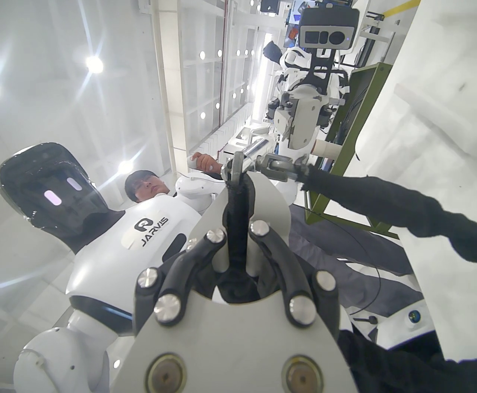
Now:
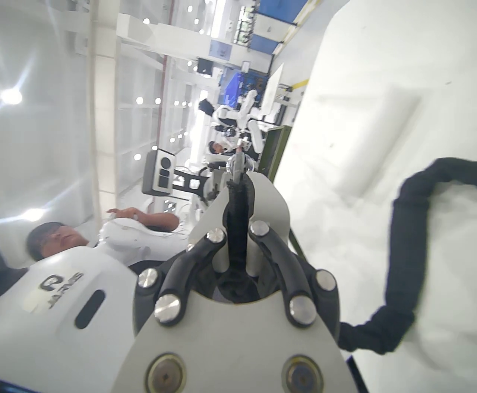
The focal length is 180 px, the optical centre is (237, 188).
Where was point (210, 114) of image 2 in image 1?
[276, 60]
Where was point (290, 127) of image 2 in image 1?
[387, 65]
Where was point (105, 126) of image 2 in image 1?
[174, 86]
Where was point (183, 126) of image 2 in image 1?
[245, 79]
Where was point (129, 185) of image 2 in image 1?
[197, 142]
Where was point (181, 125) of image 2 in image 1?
[243, 78]
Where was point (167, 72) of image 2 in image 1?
[228, 18]
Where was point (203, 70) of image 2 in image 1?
[268, 8]
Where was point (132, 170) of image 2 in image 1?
[199, 128]
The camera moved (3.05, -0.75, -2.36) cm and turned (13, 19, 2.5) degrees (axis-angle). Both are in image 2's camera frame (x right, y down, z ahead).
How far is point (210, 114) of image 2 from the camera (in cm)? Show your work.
Same point in image 1: (276, 60)
Lens distortion: small
Corrected for the turn = (276, 60) rotated by (-13, -19, -2.5) degrees = (210, 115)
Parallax in y = 115 - 114 = 1 px, too small to triangulate
Estimated depth: about 254.9 cm
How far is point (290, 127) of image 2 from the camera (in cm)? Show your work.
Same point in image 1: (387, 65)
Lens distortion: too large to triangulate
Estimated depth: about 77.0 cm
